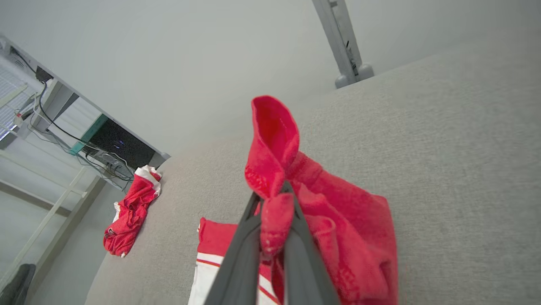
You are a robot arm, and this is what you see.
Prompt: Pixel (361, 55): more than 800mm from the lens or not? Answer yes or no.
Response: No.

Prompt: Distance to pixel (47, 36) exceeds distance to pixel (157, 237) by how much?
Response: The extra depth of pixel (47, 36) over pixel (157, 237) is 257mm.

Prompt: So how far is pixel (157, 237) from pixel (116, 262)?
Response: The Euclidean distance from pixel (157, 237) to pixel (116, 262) measures 153mm.

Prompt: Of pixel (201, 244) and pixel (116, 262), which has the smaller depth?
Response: Of pixel (116, 262) and pixel (201, 244), the one nearer the lens is pixel (201, 244).

